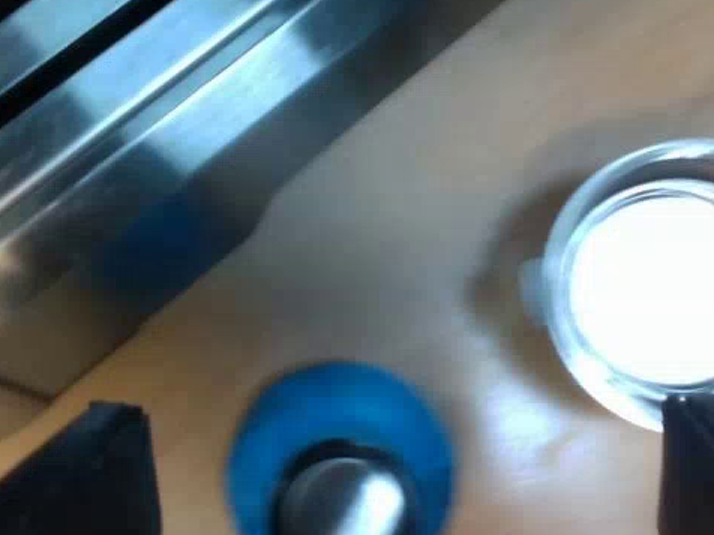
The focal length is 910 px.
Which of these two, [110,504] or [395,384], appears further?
[395,384]

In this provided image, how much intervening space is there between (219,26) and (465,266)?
8.4cm

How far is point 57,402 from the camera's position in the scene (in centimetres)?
20.9

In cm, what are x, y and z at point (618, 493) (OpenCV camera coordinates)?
(6.1, 5.2, 20.9)

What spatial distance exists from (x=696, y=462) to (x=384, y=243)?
117mm

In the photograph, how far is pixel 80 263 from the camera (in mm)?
162

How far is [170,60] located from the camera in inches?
6.43

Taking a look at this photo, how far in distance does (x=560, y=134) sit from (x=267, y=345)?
0.287ft

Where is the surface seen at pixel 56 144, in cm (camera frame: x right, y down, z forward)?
(-5.2, -2.1, 16.0)

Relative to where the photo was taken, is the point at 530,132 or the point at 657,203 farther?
the point at 530,132

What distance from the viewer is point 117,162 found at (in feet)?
0.529

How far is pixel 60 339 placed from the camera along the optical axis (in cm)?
17.7

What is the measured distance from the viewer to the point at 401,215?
0.218 metres

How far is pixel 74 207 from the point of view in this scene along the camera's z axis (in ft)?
0.525

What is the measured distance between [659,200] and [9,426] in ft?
0.470

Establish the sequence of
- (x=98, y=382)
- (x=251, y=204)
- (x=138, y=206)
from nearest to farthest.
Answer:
1. (x=138, y=206)
2. (x=251, y=204)
3. (x=98, y=382)

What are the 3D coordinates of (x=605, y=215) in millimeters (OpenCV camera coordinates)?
(53, -11, 193)

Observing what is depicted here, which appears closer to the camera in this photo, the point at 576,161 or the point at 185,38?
the point at 185,38

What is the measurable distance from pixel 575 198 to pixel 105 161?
9.1 cm

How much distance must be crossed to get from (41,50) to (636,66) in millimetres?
140

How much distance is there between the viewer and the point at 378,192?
0.716ft

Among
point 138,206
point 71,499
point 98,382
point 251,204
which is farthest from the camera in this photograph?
point 98,382

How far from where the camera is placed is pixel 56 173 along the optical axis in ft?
0.525
